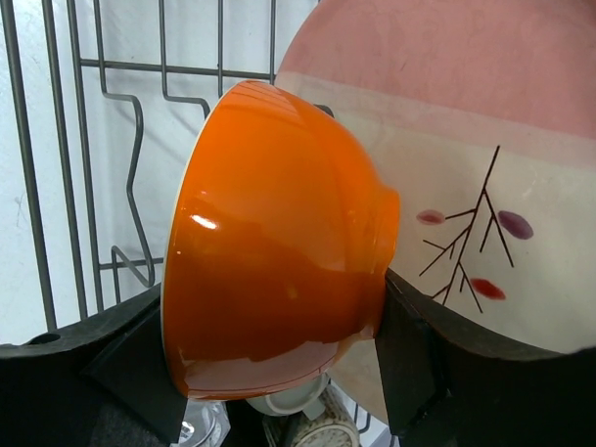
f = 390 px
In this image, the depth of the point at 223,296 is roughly 0.094 metres.
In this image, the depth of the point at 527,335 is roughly 0.130 metres.
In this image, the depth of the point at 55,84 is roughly 0.199 metres.
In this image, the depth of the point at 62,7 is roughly 0.195 metres.
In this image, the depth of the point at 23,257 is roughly 0.221 metres.
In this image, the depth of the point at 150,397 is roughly 0.094 metres.
